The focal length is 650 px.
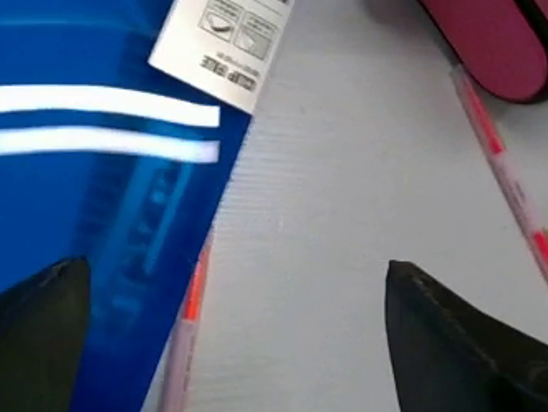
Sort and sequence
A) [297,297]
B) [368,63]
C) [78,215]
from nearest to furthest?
1. [78,215]
2. [297,297]
3. [368,63]

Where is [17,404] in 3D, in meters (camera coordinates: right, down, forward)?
(-0.042, 0.033, 0.105)

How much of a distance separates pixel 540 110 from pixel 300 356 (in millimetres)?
206

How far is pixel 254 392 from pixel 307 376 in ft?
0.091

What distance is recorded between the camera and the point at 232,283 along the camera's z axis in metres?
0.306

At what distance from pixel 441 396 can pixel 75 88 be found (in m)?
0.227

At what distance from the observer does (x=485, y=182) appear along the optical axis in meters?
0.364

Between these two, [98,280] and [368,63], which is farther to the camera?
[368,63]

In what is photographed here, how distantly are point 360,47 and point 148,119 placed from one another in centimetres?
12.5

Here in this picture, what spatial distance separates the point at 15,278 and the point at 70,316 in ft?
0.487

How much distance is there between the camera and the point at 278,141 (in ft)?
1.061

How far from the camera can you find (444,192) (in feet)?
1.160

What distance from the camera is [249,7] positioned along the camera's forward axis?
0.303 meters

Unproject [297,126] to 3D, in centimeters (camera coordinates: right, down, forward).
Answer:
(1.2, -4.0, 32.8)

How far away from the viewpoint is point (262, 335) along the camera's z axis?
308 millimetres

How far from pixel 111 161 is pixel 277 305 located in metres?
0.103

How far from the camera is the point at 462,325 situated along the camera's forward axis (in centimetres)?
10.2

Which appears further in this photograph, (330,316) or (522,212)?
(522,212)

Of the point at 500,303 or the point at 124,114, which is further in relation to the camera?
the point at 500,303

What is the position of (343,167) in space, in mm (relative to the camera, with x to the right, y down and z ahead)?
(35, -19, 334)

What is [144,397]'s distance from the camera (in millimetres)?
284

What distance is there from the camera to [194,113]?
29.7 centimetres

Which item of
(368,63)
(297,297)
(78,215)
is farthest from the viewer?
(368,63)
